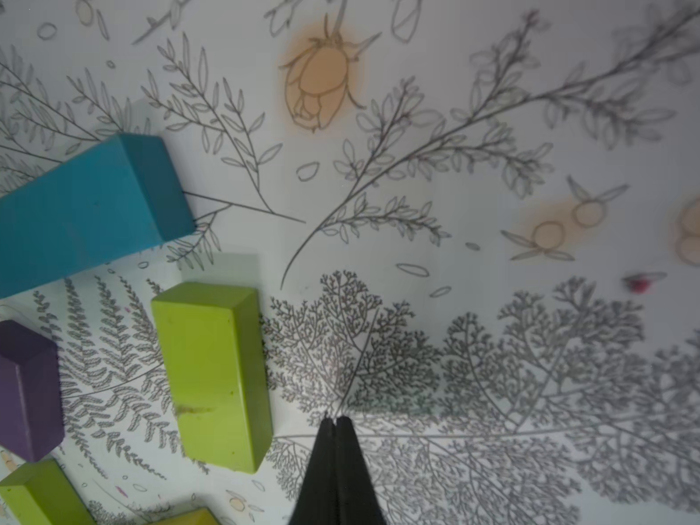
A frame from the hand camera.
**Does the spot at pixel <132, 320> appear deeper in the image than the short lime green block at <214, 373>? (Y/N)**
Y

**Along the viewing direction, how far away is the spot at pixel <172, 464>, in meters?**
Looks like 0.135 m.

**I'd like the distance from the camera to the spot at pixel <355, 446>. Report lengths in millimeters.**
79 mm.

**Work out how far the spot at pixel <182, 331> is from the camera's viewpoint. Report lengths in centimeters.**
8.9 cm from the camera.

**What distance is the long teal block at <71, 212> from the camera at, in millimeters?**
I'd estimate 86 mm.

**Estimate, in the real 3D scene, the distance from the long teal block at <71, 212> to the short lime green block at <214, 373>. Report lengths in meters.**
Best guess: 0.064 m.

